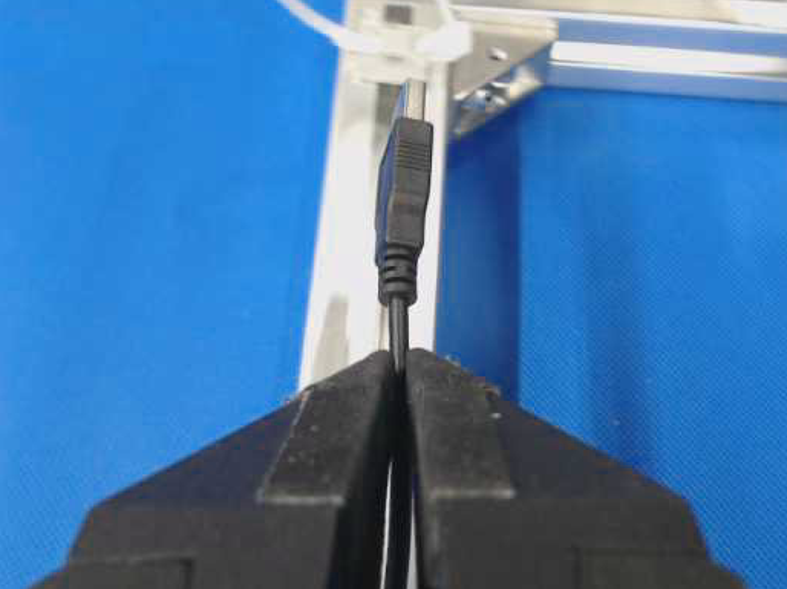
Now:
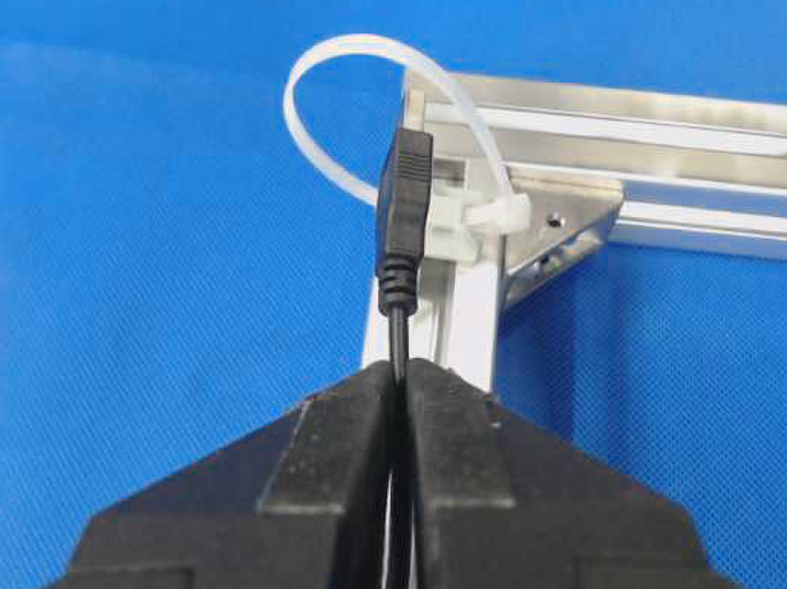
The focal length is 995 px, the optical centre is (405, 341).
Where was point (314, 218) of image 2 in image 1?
[282, 78]
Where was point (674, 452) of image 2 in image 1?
[610, 256]
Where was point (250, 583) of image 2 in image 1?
on the gripper
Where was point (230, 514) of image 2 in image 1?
on the gripper
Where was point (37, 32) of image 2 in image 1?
out of view
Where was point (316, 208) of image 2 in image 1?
[284, 70]
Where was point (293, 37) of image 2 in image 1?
out of view
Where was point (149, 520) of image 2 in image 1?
on the gripper
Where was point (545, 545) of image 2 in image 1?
on the gripper
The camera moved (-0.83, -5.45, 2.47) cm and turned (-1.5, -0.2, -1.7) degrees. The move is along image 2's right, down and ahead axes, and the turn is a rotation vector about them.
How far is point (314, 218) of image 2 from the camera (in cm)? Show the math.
Match in image 1: (282, 78)
Lens distortion: small
With the camera's turn undone = (282, 78) rotated by (1.5, 0.2, 1.7) degrees = (293, 47)
Disparity in y = 47 - 218 = -171 px
Pixels from centre = 47 - 341 = -294 px
Depth = (focal length * move down - pixels from centre * move ahead) / disparity = (995 * (-5.45) - (-294) * 2.47) / (-171) = (-5422.75 - (-726.18)) / (-171) = -4696.57 / (-171) = 27.5 cm
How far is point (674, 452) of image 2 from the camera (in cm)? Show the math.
Match in image 1: (610, 256)
Lens distortion: small
With the camera's turn undone = (610, 256) rotated by (1.5, 0.2, 1.7) degrees = (617, 236)
Disparity in y = 236 - 452 = -216 px
Pixels from centre = 236 - 341 = -105 px
Depth = (focal length * move down - pixels from centre * move ahead) / disparity = (995 * (-5.45) - (-105) * 2.47) / (-216) = (-5422.75 - (-259.35)) / (-216) = -5163.4 / (-216) = 23.9 cm
